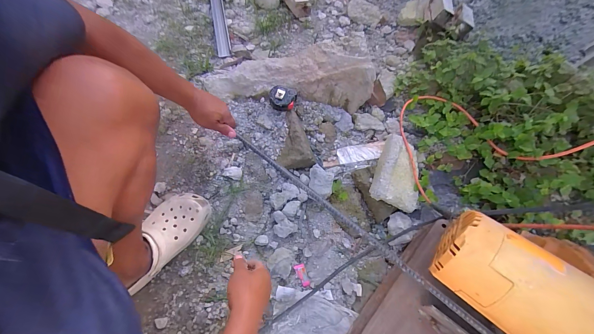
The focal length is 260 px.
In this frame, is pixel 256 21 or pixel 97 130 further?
pixel 256 21

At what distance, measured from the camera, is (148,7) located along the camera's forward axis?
107.4cm

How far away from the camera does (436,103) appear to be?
777 millimetres

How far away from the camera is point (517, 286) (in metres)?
0.261

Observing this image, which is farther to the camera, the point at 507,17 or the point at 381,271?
the point at 507,17

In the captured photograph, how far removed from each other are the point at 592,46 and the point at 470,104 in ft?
2.262

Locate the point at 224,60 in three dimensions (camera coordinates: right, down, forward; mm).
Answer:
(-267, -392, 946)

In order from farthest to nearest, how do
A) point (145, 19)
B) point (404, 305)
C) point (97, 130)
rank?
point (145, 19) > point (404, 305) > point (97, 130)

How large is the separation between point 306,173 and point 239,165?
0.631 ft

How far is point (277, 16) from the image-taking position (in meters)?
1.052

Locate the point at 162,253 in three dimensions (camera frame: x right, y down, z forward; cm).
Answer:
(-29.5, 18.8, 56.5)

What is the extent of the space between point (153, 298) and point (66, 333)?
430 mm

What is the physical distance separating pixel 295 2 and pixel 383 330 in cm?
106.6

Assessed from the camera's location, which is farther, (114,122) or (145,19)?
(145,19)

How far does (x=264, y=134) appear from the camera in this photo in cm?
75.6

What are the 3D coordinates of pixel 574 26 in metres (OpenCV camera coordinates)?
(1.150, -0.580, 1.071)

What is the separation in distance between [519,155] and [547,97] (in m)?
0.182

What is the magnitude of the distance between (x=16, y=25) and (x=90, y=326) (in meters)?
0.320

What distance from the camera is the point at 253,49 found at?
99.5 cm

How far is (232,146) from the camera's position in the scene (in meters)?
0.755

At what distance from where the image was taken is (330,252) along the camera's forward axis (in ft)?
2.184

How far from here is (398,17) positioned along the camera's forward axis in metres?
1.002

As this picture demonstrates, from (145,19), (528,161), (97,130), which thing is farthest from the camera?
(145,19)
